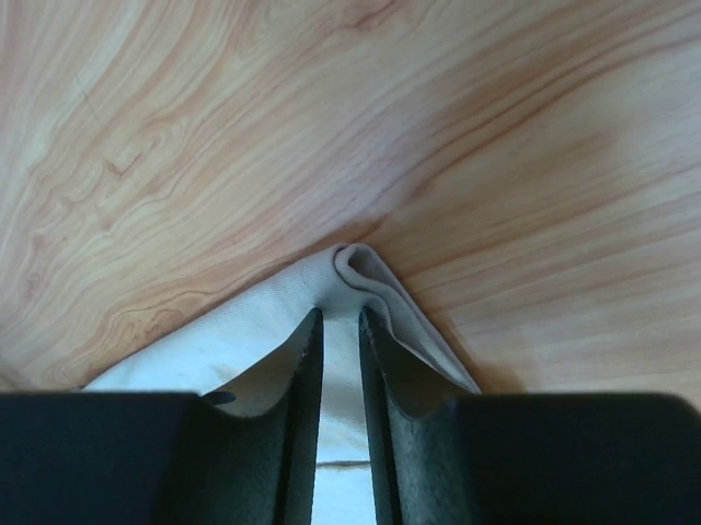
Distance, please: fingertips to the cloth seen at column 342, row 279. 20 mm.
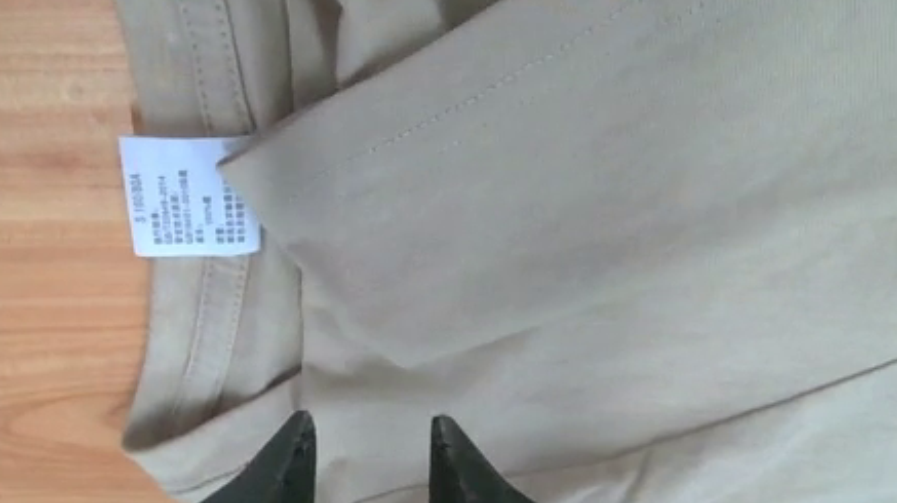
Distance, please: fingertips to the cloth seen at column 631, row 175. 90 mm.
